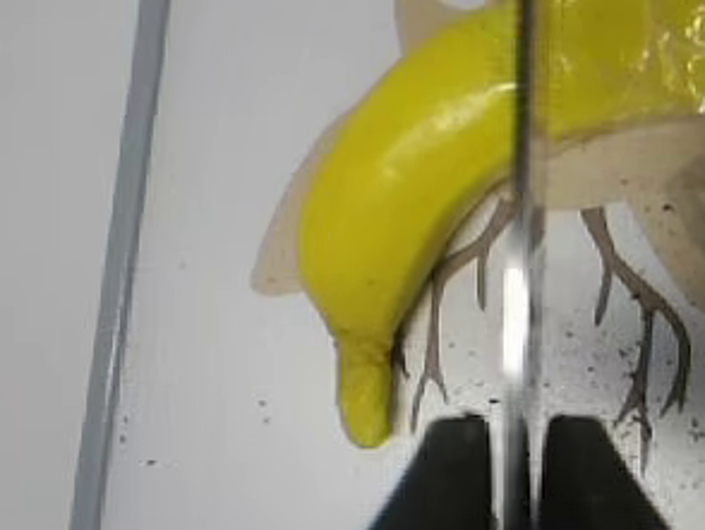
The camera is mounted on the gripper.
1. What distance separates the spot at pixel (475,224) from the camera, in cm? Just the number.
26.6
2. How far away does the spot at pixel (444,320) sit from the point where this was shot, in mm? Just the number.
269
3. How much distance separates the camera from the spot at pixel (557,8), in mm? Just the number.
228
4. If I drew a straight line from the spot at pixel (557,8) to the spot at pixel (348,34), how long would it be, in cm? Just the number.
6.4
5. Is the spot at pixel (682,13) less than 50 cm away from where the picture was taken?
yes
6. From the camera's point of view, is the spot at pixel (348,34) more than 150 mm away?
yes
